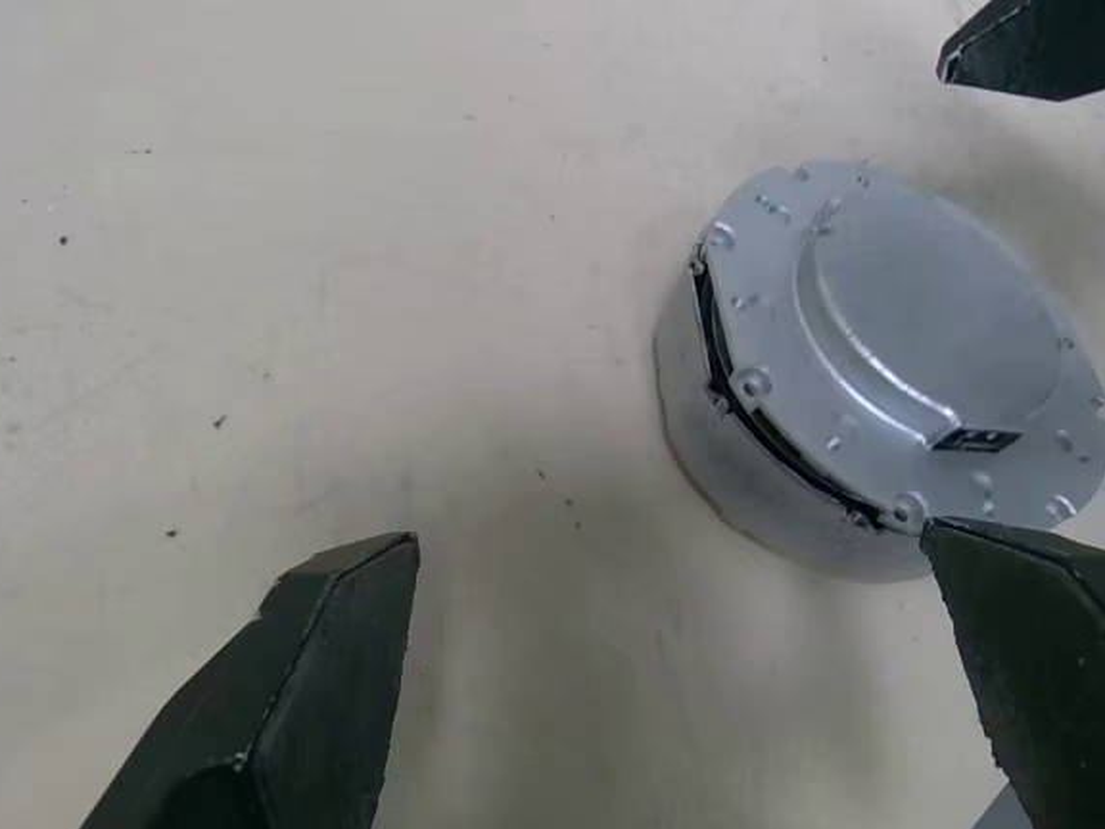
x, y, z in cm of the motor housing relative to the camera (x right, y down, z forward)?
[2.9, 0.4, 14.1]
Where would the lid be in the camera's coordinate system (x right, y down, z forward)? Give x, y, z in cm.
[6.0, -2.0, 13.7]
